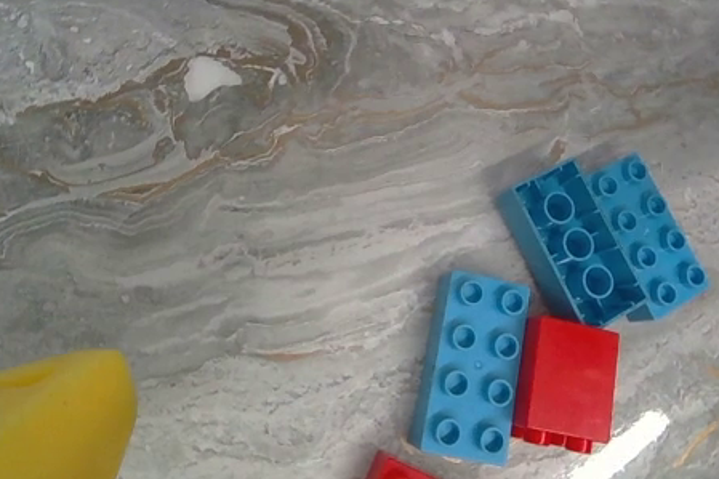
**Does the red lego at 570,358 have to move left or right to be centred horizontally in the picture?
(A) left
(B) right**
A

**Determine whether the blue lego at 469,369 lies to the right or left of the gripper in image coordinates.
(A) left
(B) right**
B

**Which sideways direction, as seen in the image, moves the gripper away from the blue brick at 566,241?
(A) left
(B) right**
A

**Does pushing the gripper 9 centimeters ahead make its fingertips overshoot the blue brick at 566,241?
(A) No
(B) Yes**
A

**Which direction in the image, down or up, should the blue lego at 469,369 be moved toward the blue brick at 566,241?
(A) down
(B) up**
B

